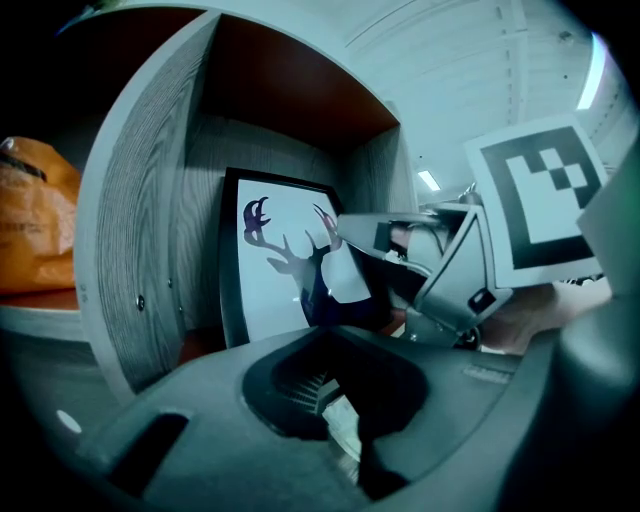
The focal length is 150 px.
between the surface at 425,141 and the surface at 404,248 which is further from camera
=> the surface at 425,141
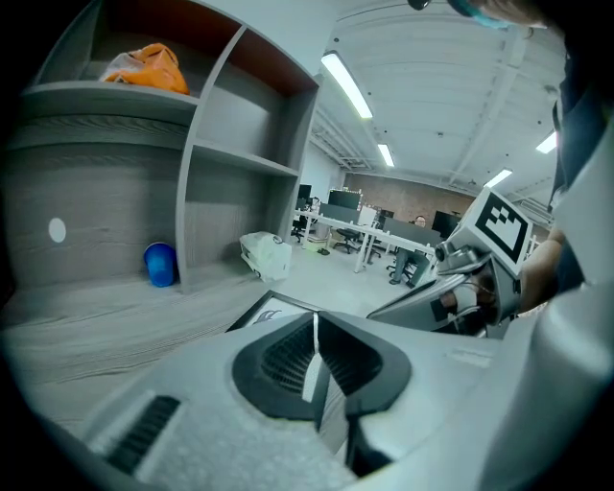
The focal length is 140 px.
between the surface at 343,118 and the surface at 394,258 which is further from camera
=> the surface at 394,258
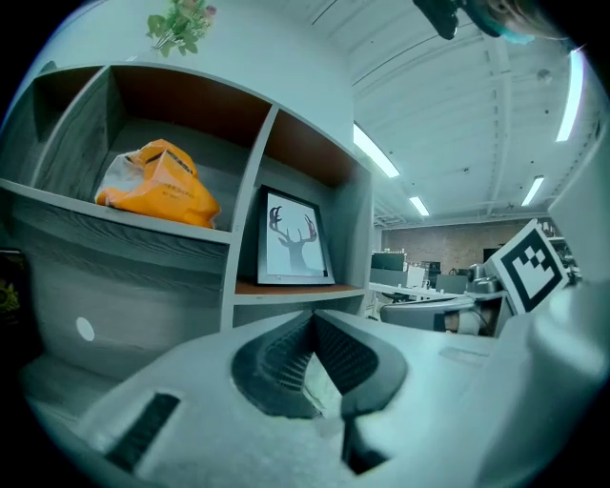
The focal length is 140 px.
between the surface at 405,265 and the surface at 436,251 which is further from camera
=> the surface at 436,251
